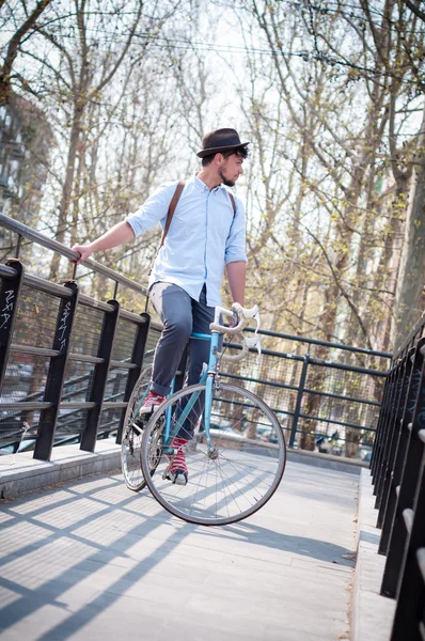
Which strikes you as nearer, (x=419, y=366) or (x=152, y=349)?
(x=419, y=366)

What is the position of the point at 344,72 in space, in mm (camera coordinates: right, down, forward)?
(2367, -4456, 14680)

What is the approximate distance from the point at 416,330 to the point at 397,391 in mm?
958

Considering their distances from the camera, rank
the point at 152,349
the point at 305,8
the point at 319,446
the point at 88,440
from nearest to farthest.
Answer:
1. the point at 88,440
2. the point at 152,349
3. the point at 319,446
4. the point at 305,8

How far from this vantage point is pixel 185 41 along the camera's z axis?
20500mm

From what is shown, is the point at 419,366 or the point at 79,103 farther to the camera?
the point at 79,103

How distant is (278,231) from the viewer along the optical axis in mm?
22016

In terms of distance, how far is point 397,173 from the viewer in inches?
623

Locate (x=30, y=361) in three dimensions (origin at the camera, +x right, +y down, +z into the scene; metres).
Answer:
(-0.99, 0.22, 4.43)

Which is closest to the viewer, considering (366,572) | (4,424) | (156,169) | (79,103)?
(366,572)

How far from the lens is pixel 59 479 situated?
4652mm

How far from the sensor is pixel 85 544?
3.34 metres

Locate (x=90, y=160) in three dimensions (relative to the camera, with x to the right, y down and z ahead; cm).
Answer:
(-414, -540, 2767)

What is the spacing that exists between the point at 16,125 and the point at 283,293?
1445 centimetres

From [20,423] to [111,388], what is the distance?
1.97 meters

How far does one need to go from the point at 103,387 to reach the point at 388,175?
13787 millimetres

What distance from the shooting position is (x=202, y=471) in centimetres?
445

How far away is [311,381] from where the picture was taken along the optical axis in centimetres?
1157

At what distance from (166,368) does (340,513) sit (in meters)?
2.05

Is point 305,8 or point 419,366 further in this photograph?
point 305,8

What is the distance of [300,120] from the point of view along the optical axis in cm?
2075

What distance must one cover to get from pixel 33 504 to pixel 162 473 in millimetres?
793

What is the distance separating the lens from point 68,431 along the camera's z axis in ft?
18.2
